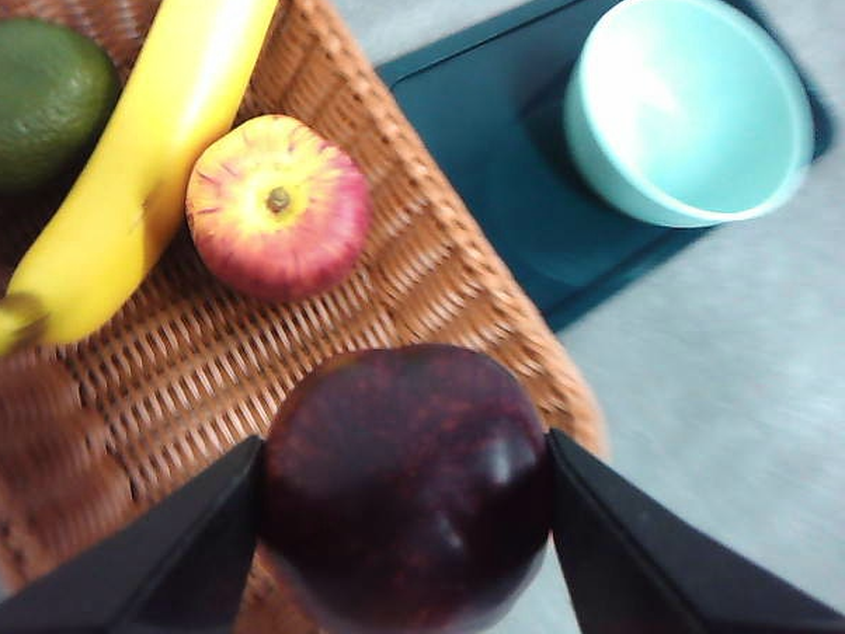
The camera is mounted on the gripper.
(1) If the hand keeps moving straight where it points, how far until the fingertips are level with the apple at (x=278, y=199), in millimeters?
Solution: Roughly 120 mm.
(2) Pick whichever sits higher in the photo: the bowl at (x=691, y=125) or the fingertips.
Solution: The bowl at (x=691, y=125) is higher in the photo.
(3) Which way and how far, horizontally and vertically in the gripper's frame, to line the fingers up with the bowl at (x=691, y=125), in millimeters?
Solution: The alignment correction needed for the bowl at (x=691, y=125) in gripper coordinates is 156 mm to the right and 37 mm up.
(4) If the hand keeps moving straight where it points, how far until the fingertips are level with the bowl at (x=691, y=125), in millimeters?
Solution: Roughly 260 mm.
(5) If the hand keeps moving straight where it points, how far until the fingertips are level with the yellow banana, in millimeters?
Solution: Roughly 124 mm.
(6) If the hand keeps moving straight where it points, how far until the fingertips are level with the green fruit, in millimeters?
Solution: Roughly 142 mm.
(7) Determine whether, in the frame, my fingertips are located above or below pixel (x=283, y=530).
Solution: In the frame, the fingertips are above pixel (x=283, y=530).
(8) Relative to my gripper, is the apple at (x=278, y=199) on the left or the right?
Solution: Easy: left.
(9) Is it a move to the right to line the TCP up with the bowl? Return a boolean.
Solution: true
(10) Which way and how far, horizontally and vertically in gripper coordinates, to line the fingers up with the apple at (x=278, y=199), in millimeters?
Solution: You'd move 46 mm to the left and 24 mm up.
